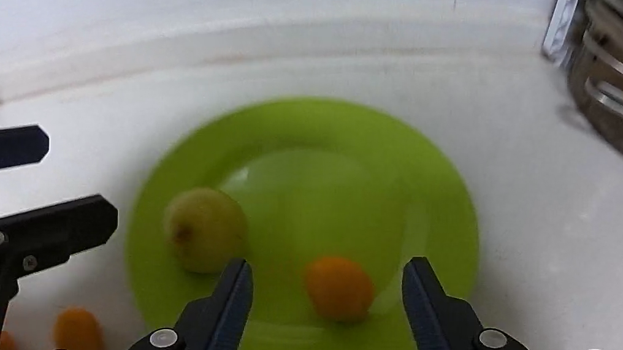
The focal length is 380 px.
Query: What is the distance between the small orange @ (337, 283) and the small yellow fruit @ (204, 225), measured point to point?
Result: 7.4 centimeters.
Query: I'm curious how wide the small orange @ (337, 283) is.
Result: 3.5 centimeters.
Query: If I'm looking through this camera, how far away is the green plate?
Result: 26.4 centimeters.
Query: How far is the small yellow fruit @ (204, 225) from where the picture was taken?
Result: 18.5 centimeters.
